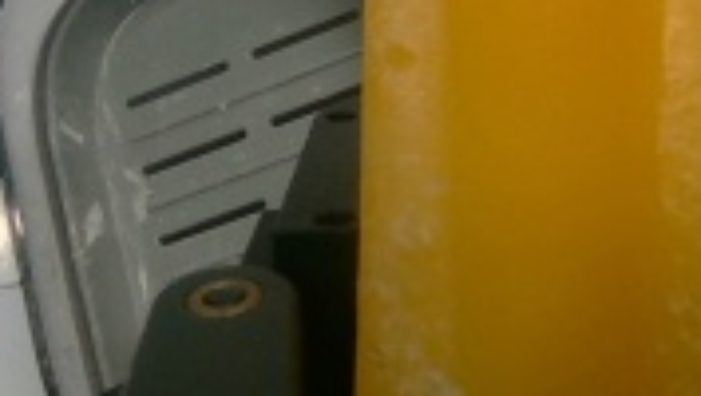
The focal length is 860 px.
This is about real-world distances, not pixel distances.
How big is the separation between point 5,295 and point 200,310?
156 mm

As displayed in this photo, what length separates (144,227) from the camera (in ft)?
0.640

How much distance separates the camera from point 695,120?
2.81 inches

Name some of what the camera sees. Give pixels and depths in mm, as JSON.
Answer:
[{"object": "yellow block", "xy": [560, 203], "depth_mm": 71}, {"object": "grey oval dish", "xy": [164, 132], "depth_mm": 196}]

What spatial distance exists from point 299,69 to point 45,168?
0.184ft

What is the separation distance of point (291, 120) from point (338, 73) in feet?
0.047

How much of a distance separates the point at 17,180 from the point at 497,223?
12.8cm

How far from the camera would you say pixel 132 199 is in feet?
0.643

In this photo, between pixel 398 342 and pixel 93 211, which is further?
pixel 93 211

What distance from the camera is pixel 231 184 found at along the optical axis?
0.625ft

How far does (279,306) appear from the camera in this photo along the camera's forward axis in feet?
0.261

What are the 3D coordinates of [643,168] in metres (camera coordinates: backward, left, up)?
(-0.071, -0.025, 0.003)

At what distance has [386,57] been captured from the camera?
0.077 metres

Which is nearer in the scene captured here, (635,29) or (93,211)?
(635,29)

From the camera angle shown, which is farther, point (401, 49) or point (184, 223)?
point (184, 223)

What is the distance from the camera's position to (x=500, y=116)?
0.073 meters

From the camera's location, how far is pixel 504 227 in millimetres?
72

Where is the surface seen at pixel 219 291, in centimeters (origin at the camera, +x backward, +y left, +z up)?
(-8.3, 1.2, -0.9)
